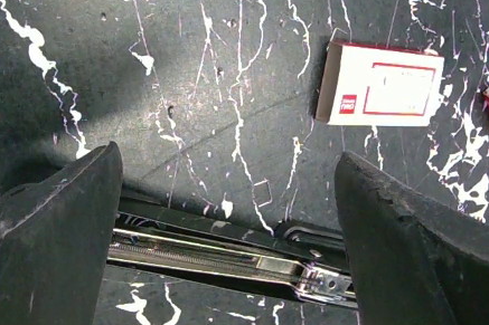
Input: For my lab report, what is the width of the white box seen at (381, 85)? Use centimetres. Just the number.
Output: 3.9
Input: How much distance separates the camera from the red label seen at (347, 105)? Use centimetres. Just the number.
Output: 23.5
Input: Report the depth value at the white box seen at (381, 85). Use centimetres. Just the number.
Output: 24.1
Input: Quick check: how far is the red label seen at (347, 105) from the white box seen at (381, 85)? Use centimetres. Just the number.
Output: 2.1
